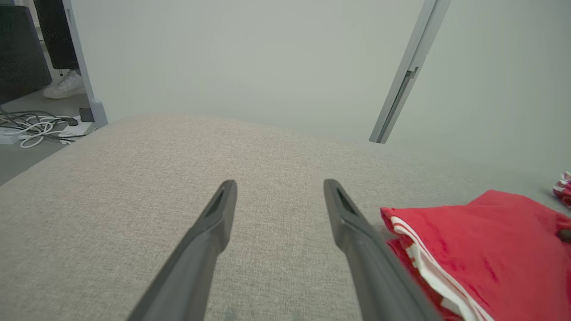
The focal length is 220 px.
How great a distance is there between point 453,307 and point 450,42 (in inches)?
29.44

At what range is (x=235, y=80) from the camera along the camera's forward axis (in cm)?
69.5

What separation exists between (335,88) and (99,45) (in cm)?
74.6

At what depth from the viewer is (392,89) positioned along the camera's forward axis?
69.0cm

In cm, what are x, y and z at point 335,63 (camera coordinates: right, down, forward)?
(15.3, -32.0, 65.7)

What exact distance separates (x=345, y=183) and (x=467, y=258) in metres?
0.15

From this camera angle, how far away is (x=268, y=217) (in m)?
0.23

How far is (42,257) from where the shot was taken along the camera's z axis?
0.550 ft

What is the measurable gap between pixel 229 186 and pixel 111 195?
0.680ft

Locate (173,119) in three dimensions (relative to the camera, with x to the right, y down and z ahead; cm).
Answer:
(-21.7, -9.9, 42.8)

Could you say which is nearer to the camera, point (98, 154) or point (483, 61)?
point (98, 154)

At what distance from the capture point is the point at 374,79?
0.68 m

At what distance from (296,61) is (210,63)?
26.6cm

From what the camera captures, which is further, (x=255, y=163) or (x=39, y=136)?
(x=39, y=136)

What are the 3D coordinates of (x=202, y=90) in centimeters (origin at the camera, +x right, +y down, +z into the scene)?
(-26.9, -26.0, 71.7)

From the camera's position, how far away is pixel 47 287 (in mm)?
151

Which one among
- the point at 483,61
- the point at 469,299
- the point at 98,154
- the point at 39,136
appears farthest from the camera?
the point at 39,136

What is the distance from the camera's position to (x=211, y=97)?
728mm

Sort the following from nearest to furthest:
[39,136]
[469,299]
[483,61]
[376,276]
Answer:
1. [376,276]
2. [469,299]
3. [483,61]
4. [39,136]

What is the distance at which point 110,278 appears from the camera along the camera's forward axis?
0.16 m

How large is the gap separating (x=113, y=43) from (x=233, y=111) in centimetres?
40.9

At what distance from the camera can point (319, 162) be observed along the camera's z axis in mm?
342

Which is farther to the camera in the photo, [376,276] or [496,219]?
[496,219]
